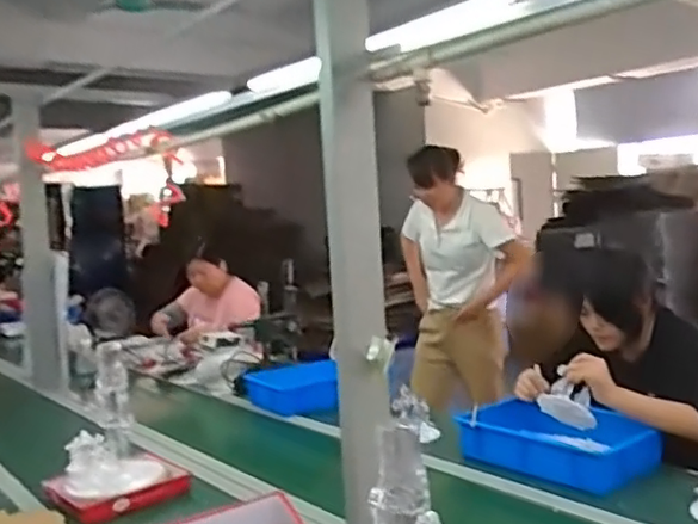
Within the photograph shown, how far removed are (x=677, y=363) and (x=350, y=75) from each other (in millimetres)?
1066

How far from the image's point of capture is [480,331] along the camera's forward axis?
2782mm

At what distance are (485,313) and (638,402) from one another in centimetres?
124.9

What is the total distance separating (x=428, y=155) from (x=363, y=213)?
1602mm

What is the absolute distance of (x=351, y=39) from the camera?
116.4cm

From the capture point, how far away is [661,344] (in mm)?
1670

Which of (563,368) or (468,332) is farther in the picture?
(468,332)

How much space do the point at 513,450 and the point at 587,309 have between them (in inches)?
15.63

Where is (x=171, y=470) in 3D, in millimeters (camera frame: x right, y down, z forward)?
(-425, 504, 1786)

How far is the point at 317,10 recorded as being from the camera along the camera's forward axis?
1.16m

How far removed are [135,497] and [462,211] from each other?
5.380ft

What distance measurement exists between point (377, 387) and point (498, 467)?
0.53m

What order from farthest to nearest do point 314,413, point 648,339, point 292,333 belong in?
point 292,333 > point 314,413 > point 648,339

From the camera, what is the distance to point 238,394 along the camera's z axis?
8.275 feet

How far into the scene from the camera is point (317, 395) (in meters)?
2.25

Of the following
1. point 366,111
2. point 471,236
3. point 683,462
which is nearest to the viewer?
point 366,111

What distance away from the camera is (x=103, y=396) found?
1667 millimetres

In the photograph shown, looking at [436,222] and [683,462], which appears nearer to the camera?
[683,462]

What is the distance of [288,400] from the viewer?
7.418 ft

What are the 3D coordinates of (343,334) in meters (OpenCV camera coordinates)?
(-0.008, 0.124, 1.225)

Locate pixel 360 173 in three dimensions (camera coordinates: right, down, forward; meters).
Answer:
(0.022, -0.150, 1.212)

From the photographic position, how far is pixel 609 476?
148.7cm
